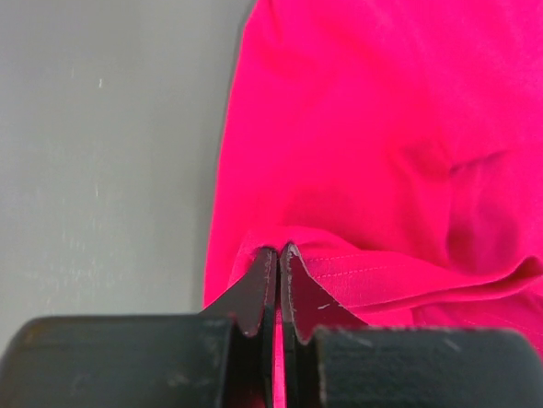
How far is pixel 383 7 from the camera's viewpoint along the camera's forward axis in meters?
0.172

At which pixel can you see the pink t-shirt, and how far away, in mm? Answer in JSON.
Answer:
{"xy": [374, 124], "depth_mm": 183}

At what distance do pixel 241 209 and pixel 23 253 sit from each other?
0.411 ft

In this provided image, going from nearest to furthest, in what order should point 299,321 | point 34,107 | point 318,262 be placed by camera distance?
point 299,321 < point 318,262 < point 34,107

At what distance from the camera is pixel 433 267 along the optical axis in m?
0.176

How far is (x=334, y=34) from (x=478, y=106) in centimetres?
8.5

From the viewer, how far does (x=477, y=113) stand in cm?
18.7

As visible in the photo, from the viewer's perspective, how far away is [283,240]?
0.562ft

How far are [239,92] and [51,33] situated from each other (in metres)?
0.102

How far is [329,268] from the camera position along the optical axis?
0.551 feet

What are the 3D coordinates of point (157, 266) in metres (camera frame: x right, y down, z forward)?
(-0.065, 0.036, 0.206)

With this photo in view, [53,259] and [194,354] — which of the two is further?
[53,259]

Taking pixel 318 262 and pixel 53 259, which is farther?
pixel 53 259

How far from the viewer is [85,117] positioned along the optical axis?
0.629 feet

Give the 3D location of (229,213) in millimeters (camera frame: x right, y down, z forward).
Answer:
(-22, 5, 188)

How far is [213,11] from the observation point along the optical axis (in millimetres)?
189

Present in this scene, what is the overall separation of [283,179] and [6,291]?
6.61 inches

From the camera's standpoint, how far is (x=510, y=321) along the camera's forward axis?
0.188 meters
